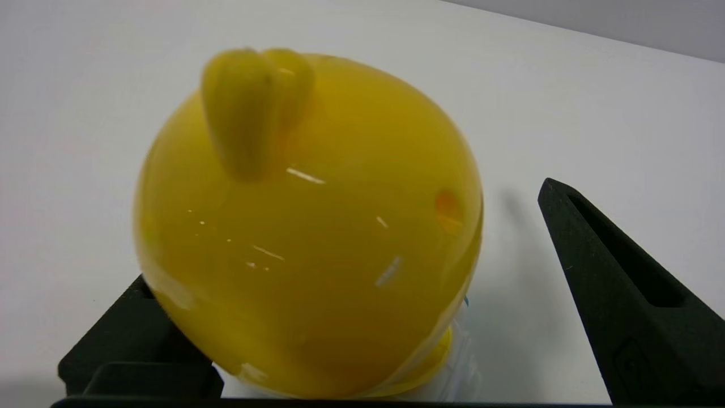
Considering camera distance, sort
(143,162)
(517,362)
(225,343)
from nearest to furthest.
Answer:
(225,343)
(517,362)
(143,162)

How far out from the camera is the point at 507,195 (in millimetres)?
175

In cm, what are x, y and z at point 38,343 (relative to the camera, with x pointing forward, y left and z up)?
(15.0, 13.5, -5.6)

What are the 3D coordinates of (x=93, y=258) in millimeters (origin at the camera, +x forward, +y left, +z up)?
(167, 125, -24)

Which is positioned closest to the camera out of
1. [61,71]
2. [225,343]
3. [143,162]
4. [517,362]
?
[225,343]

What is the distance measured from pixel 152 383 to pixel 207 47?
0.231 meters

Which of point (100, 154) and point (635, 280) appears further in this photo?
point (100, 154)

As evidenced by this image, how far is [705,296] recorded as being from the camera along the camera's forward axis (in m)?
0.149

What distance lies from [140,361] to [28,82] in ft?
0.848

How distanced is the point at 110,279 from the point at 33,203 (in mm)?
66

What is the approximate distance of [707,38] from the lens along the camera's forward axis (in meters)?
0.200

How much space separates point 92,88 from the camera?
221mm

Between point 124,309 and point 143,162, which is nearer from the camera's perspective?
point 124,309

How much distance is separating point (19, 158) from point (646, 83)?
0.349 m

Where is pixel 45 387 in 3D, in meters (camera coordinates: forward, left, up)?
(0.142, 0.124, -0.070)

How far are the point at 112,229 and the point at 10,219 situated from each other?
5.4 centimetres

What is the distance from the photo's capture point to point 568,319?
0.482ft

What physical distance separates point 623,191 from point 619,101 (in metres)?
0.060

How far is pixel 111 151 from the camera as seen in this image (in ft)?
0.647

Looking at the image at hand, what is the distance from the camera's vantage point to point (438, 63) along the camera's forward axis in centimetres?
22.0

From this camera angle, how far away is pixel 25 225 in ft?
0.581

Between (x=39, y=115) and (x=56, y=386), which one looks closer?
(x=56, y=386)

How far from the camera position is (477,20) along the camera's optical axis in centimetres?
23.8
